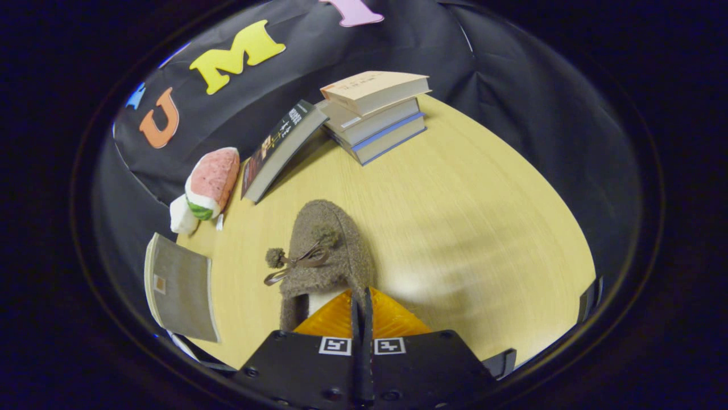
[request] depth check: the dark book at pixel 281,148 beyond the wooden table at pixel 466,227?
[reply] yes
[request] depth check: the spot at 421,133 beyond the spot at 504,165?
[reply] yes
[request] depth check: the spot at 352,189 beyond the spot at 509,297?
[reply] yes
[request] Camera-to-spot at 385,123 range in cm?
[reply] ~28.7 cm
